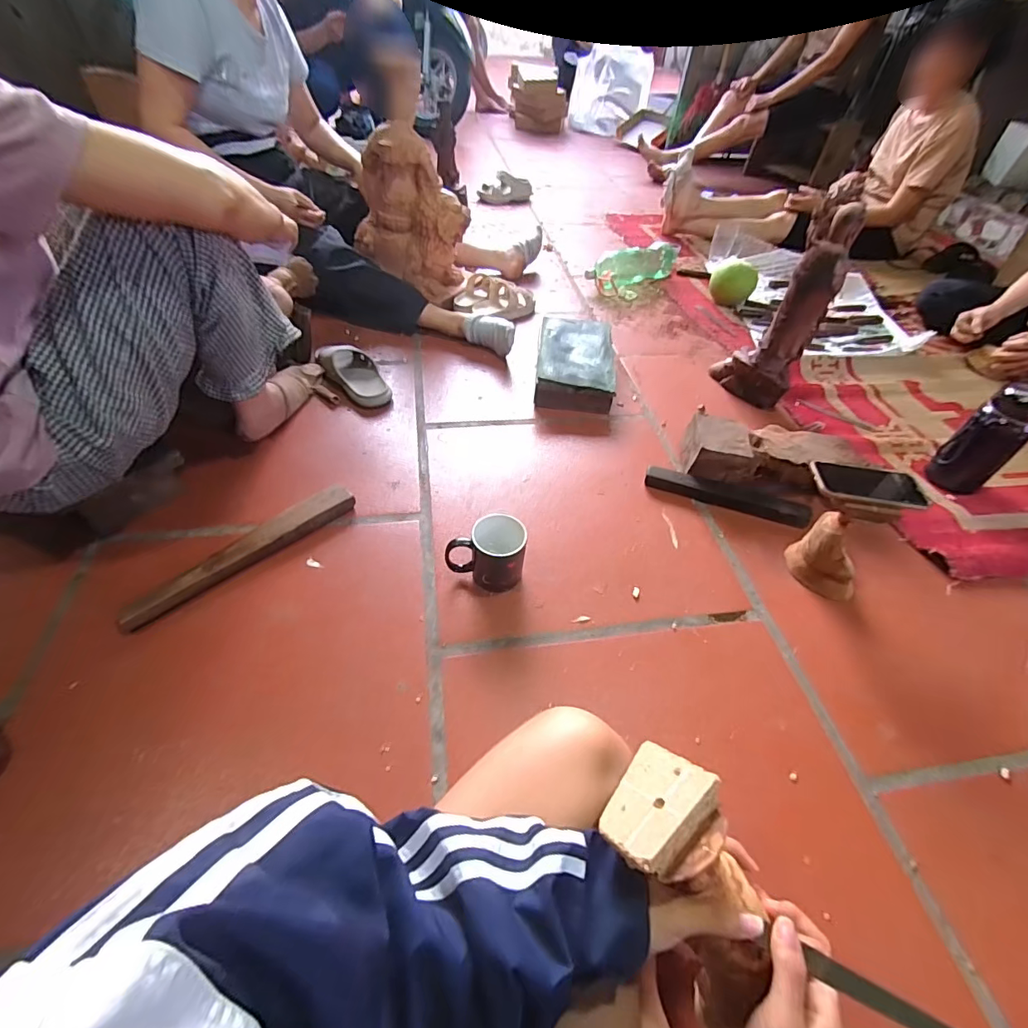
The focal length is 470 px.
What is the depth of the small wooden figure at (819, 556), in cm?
75.7
